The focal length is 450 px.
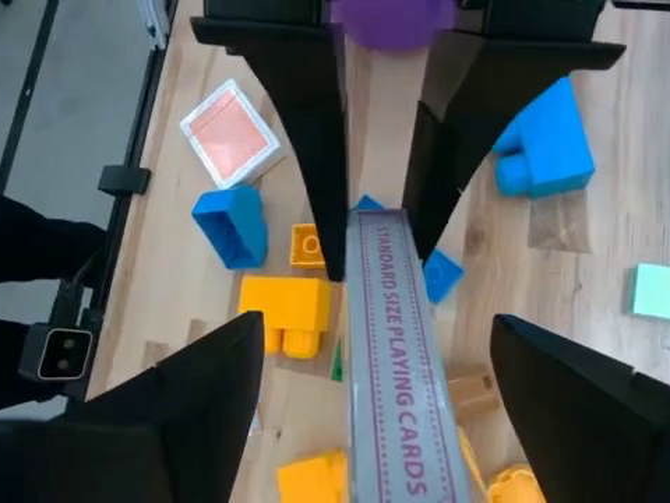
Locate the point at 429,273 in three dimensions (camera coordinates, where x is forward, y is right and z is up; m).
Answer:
(0.328, 0.068, -0.016)

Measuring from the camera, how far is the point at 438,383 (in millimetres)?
85

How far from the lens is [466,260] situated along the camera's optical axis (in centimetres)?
33.1

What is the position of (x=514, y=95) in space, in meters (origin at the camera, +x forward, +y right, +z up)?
(0.100, 0.040, 0.034)

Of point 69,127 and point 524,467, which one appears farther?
point 69,127

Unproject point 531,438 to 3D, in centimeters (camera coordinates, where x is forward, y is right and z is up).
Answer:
(8.7, 3.8, -3.6)

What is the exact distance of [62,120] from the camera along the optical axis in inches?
69.60

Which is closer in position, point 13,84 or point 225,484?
point 225,484

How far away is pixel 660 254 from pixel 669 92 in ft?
0.38

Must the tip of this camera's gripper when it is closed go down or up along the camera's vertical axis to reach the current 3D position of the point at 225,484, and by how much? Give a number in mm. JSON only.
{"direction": "down", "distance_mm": 23}

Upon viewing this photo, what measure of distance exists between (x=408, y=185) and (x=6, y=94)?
2.37m

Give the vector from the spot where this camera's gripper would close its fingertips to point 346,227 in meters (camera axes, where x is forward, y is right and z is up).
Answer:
(0.016, -0.008, 0.026)

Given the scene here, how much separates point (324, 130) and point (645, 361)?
0.28 meters

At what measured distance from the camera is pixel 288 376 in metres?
0.36

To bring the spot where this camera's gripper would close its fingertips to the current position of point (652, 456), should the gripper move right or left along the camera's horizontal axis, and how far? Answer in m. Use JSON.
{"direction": "right", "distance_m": 0.030}

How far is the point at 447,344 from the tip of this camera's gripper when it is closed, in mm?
231

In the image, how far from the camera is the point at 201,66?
1.498 feet

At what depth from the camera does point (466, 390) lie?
0.29 m

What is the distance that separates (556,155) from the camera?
295 mm

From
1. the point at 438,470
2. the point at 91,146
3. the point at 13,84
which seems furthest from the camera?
the point at 13,84

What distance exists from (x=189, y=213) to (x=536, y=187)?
0.30 meters

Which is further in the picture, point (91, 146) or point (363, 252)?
point (91, 146)

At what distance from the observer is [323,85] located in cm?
10.1

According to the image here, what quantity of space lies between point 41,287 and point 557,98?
1.74 m

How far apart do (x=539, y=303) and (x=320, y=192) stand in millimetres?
244

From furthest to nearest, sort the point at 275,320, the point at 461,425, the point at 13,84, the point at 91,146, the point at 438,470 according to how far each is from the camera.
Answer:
the point at 13,84 → the point at 91,146 → the point at 275,320 → the point at 461,425 → the point at 438,470

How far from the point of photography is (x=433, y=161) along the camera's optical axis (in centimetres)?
11.3
